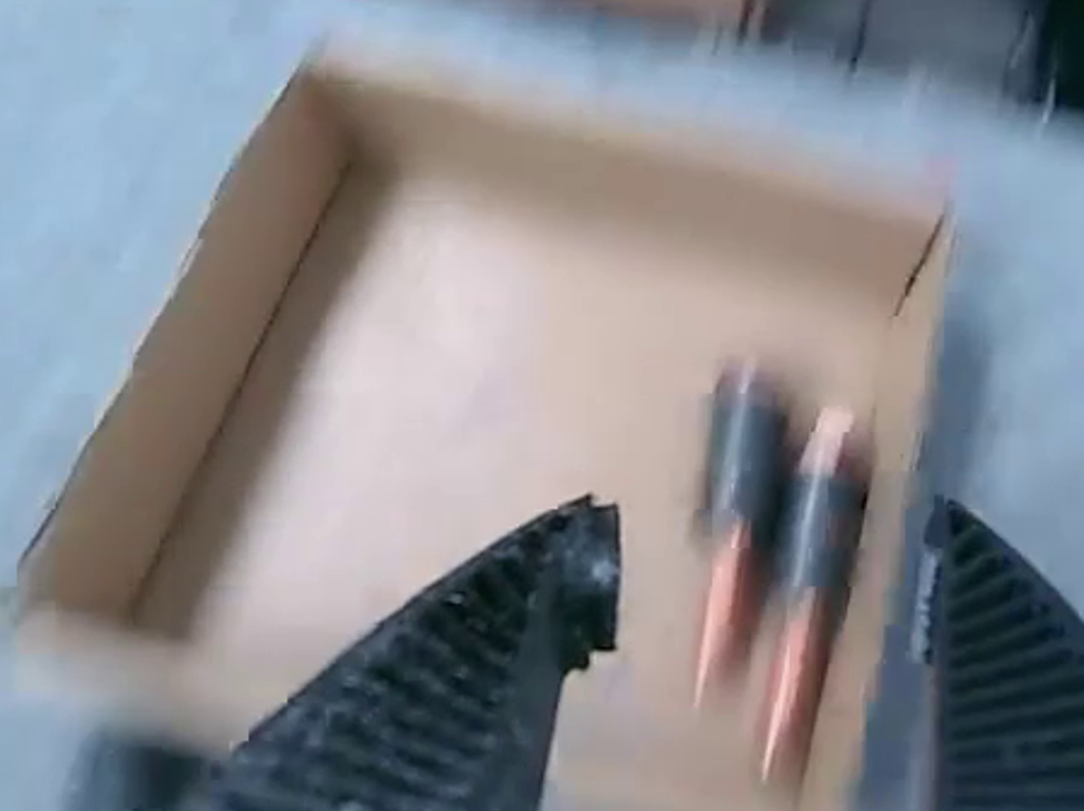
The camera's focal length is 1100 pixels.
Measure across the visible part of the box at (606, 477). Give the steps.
True span: about 15.4 cm
Edge pixels: (142, 349), (898, 558)
Span in the image = sqrt((898 - 142)^2 + (558 - 349)^2) = 784 px
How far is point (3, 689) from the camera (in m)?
0.230
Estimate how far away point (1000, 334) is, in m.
0.259
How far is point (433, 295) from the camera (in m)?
0.261
